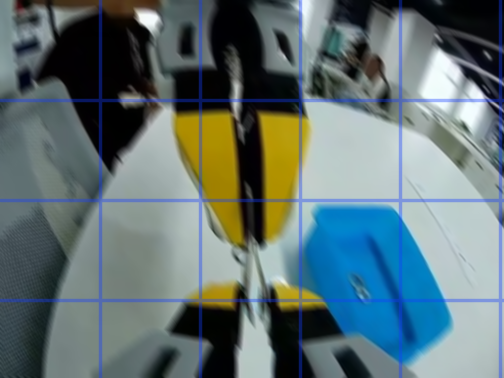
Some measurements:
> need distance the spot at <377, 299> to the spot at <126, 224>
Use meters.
0.285 m
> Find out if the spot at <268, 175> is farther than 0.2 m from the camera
Nope
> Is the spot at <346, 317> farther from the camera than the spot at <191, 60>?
Yep
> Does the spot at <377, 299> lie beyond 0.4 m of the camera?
Nope
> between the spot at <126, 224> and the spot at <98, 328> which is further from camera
The spot at <126, 224>
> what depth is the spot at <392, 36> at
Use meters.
2.708 m
